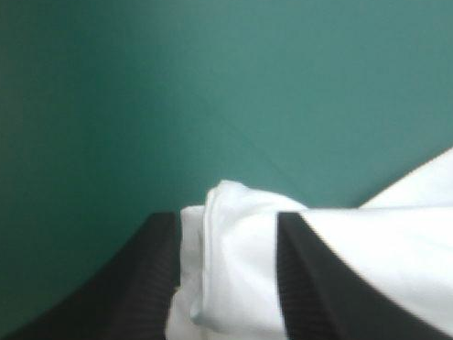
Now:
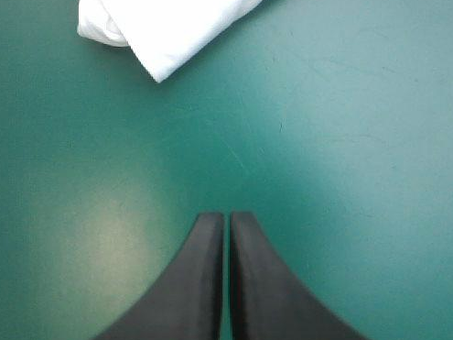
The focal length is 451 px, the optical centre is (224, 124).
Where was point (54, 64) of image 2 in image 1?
out of view
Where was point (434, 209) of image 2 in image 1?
out of view
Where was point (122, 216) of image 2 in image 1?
out of view
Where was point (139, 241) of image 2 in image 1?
out of view
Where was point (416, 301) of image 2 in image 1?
out of view
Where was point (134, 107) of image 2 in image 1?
out of view
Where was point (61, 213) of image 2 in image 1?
out of view
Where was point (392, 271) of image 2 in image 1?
out of view
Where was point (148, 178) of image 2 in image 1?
out of view
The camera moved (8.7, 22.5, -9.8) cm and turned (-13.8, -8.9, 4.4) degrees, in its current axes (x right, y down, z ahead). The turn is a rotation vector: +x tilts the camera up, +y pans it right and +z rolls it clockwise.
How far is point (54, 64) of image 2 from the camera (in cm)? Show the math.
In image 1: out of view, so can't triangulate
Estimated depth ≈ 30.3 cm
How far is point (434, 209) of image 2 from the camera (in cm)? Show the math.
In image 1: out of view, so can't triangulate
Estimated depth ≈ 26.2 cm
